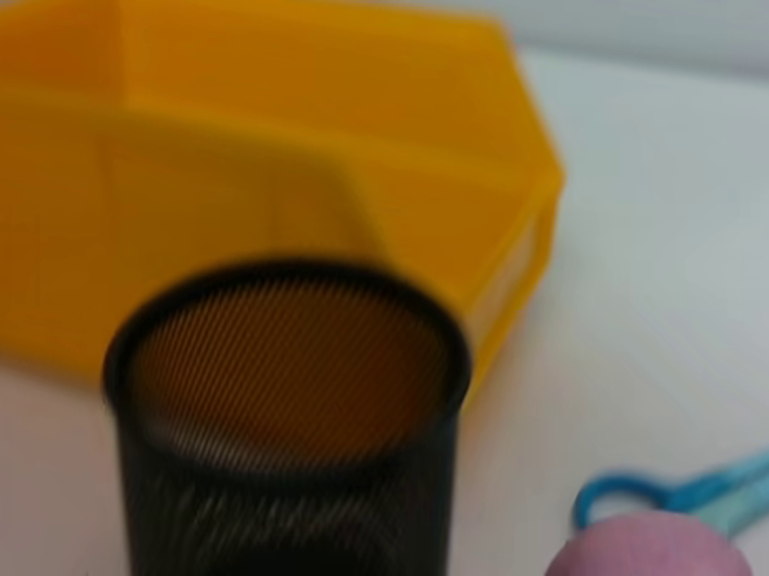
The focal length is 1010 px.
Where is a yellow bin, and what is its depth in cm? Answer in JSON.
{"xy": [128, 130], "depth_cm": 31.5}
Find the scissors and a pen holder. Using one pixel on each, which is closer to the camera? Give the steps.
Scissors: at (731, 496), depth ≈ 32.9 cm
Pen holder: at (283, 393), depth ≈ 28.0 cm
Compare the depths: 28.0 < 32.9
Closer to the camera: pen holder
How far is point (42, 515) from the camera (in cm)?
32.7
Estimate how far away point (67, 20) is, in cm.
42.9
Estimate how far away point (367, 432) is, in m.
0.282
